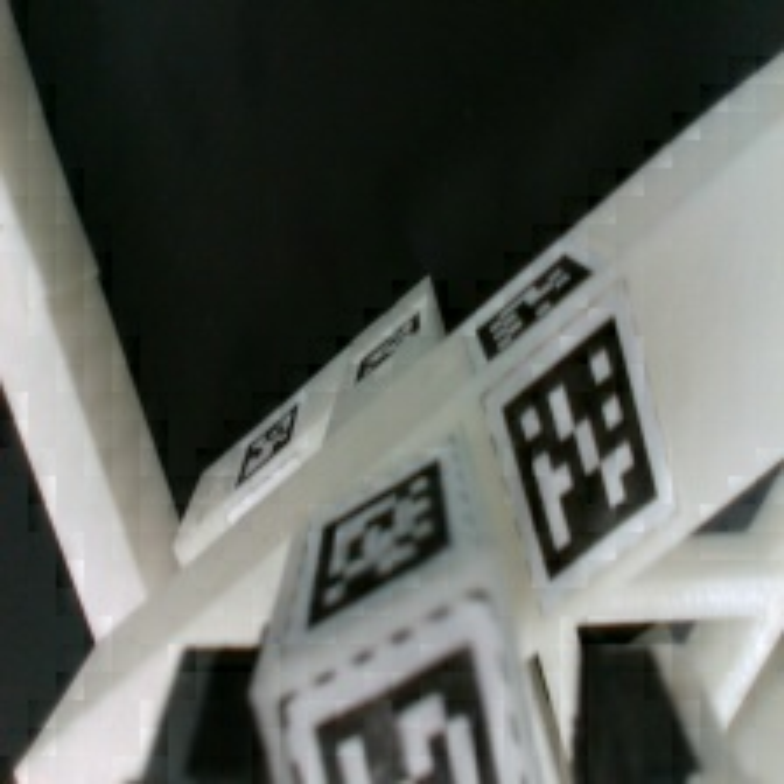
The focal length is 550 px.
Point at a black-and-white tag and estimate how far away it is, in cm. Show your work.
Position in the image: (435, 698)
Endpoints: (288, 742), (512, 684)
Size in the image = √((512 − 288)² + (742 − 684)²) = 231 px
Actual size ≈ 2.6 cm
Distance = focal length × actual size / size in the image = 550 × 2.6 / 231 = 6.2 cm
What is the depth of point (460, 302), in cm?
19.3
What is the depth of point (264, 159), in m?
0.188
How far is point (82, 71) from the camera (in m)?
0.186
